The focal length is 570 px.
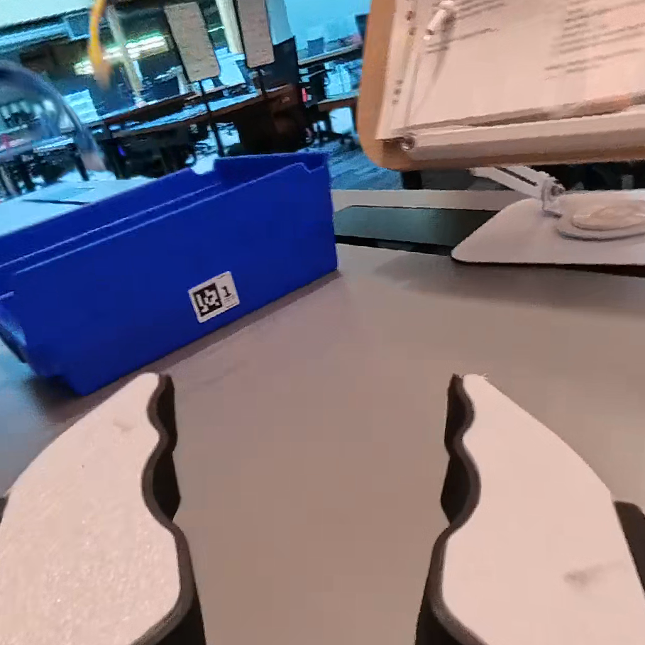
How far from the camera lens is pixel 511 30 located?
1.331 ft

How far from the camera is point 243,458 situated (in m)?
0.307

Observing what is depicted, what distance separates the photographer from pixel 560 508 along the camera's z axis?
85 millimetres

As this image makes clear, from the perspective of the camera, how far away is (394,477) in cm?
26.4

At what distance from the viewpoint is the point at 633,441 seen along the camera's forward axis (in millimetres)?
252

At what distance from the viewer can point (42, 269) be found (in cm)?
38.8

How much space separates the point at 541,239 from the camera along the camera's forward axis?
49.3 cm

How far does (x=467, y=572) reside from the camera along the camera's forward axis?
7.3 cm
